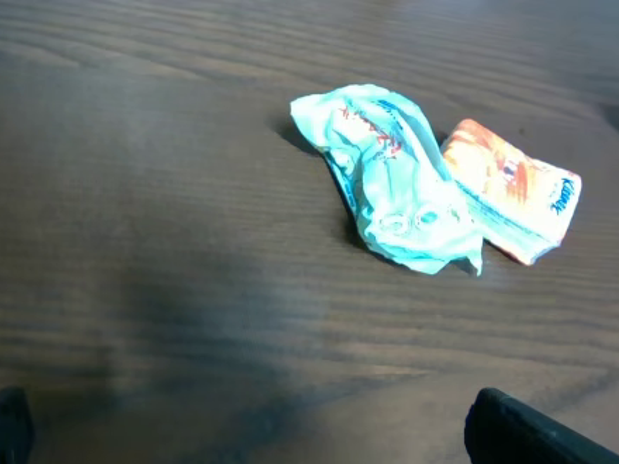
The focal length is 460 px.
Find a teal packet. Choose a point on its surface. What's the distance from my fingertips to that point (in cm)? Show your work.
Where the fingertips would meet: at (239, 415), depth: about 9.5 cm
Teal packet: at (360, 121), depth: about 22.6 cm
Ahead = object depth - fingertip depth = 22.6 - 9.5 = 13.1 cm
Right of the fingertips: about 5.9 cm
Down from the fingertips: about -9.9 cm
Straight-line distance = sqrt(ahead^2 + right^2 + down^2) = sqrt(13.1^2 + 5.9^2 + (-9.9)^2) = 17.4 cm
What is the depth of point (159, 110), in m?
0.252
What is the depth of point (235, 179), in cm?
23.8
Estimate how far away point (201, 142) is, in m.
0.246
